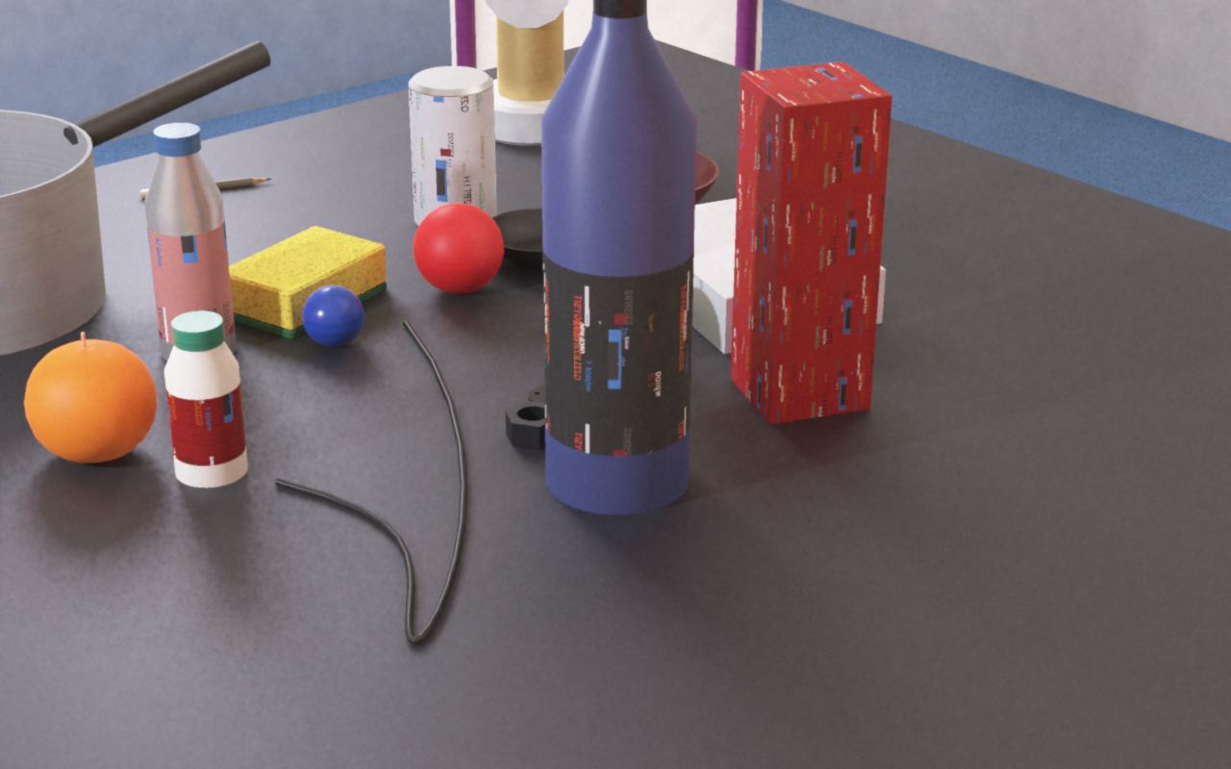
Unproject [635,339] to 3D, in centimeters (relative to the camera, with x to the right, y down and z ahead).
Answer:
(1.1, -2.6, 113.6)

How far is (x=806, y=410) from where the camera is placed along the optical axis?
1295mm

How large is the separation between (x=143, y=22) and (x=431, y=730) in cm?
354.6

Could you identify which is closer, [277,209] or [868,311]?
[868,311]

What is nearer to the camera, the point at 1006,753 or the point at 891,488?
the point at 1006,753

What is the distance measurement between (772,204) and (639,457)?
18.6 cm

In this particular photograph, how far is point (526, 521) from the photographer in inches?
46.45

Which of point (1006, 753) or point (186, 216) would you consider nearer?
point (1006, 753)

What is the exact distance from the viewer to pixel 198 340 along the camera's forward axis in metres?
1.18

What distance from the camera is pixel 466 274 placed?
56.76 inches

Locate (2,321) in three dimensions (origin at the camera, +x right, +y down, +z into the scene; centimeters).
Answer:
(-42.2, -4.3, 136.9)

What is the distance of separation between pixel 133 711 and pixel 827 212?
517 millimetres

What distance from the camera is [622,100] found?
1083mm

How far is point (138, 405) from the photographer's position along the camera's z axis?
3.991 feet

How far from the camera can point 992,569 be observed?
113.4 centimetres

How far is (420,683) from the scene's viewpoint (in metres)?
1.03

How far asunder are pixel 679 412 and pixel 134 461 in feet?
1.14
